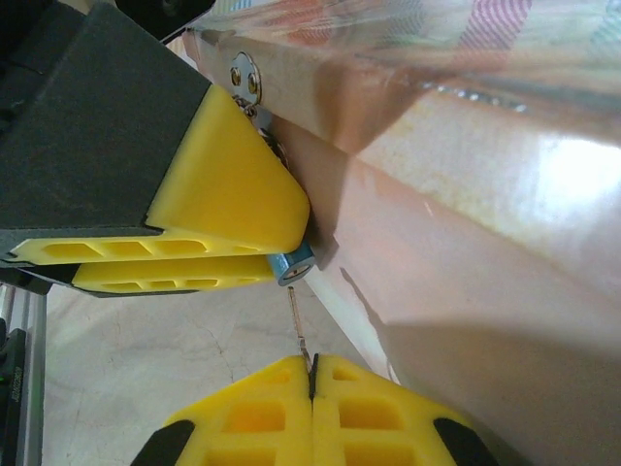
Q: What's the distance from my viewpoint to the spot at (285, 69)? Answer in a sentence.
A: From the lens, the spot at (285, 69) is about 80 mm away.
Q: Where in the image do you see the tiny blue padlock, and how far from the camera (in millimetres)? (Use "unknown" if it's out of view.)
A: (295, 264), 106 mm
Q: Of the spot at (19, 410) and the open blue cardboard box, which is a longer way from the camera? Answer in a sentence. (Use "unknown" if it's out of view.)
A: unknown
